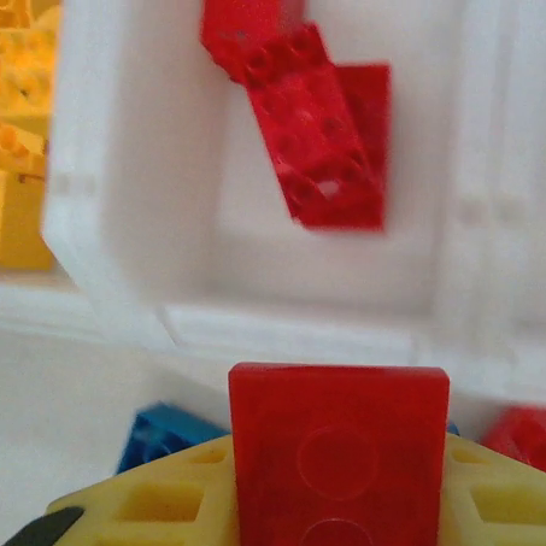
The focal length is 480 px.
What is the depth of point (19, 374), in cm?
23.7
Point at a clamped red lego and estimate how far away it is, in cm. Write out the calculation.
Pixel: (339, 451)
Edge pixels: (235, 471), (442, 471)
Apparent size = 442 - 235 = 207 px
Real size ≈ 3.0 cm
Depth = focal length × real size / apparent size = 480 × 3.0 / 207 = 7.0 cm
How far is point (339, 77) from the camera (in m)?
0.16
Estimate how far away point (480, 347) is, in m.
0.14
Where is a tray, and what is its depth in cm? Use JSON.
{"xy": [310, 328], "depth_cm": 16.3}
